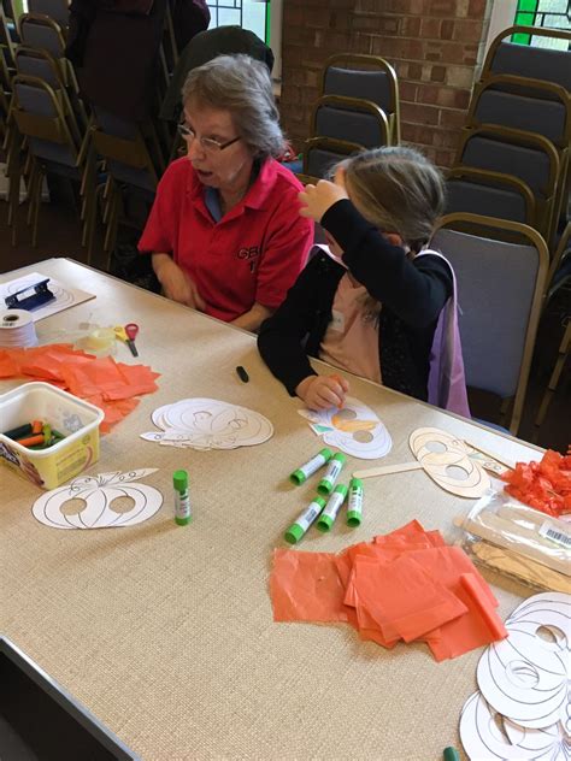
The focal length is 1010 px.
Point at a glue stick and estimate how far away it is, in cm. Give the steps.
Position in the image: (181, 499)
Opposite edges: (180, 471), (183, 525)
Size in the image = sqrt((183 - 180)^2 + (525 - 471)^2) = 54 px
Physical size ≈ 8.0 cm
Depth = focal length * physical size / size in the image = 1010 * 8.0 / 54 = 149.6 cm
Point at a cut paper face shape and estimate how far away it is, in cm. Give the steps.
Position in the image: (99, 502)
Opposite edges: (33, 511), (160, 494)
Size in the image = sqrt((160 - 33)^2 + (511 - 494)^2) = 128 px
Physical size ≈ 19.4 cm
Depth = focal length * physical size / size in the image = 1010 * 19.4 / 128 = 153.1 cm
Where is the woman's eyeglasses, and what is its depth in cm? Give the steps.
Position in the image: (205, 141)
Opposite edges: (178, 131), (229, 147)
Size in the image = sqrt((229 - 178)^2 + (147 - 131)^2) = 53 px
Physical size ≈ 11.2 cm
Depth = focal length * physical size / size in the image = 1010 * 11.2 / 53 = 213.4 cm
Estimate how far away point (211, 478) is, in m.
1.582
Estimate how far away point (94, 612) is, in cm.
135.6
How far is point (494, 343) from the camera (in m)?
2.145
